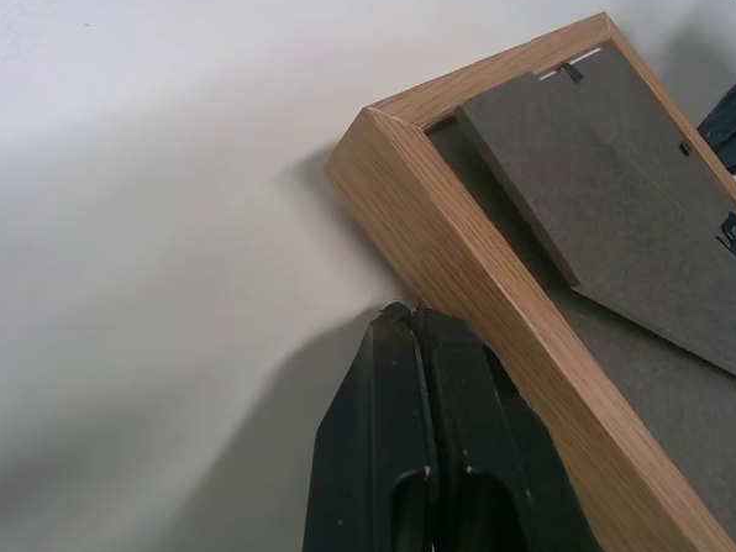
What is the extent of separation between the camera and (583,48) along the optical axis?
0.15 meters

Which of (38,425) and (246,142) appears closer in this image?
(38,425)

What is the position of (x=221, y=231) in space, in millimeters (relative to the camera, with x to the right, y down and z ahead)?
(-29, -9, 97)

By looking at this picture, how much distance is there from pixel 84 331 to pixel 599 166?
0.12m

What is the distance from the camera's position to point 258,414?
8.7 centimetres

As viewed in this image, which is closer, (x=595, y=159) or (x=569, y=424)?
(x=569, y=424)

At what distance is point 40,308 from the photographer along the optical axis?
0.08 m

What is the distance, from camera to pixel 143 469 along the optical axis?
77 millimetres

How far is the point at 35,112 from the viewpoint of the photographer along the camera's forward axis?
0.09m

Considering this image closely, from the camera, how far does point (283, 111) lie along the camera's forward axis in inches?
4.48

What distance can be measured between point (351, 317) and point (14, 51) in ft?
0.27

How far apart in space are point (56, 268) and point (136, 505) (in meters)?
0.04

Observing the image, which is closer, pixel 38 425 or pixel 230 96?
pixel 38 425

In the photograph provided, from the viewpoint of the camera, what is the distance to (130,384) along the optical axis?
81 millimetres

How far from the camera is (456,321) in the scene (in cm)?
8.3

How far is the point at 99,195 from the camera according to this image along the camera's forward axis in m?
0.09

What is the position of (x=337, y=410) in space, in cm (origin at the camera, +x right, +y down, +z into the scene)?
(-0.4, 1.9, 6.7)

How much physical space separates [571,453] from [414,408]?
45mm

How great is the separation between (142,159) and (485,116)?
7.1 cm

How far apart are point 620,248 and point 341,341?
0.07 metres

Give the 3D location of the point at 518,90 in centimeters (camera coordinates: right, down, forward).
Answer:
(3.6, -4.4, 11.5)
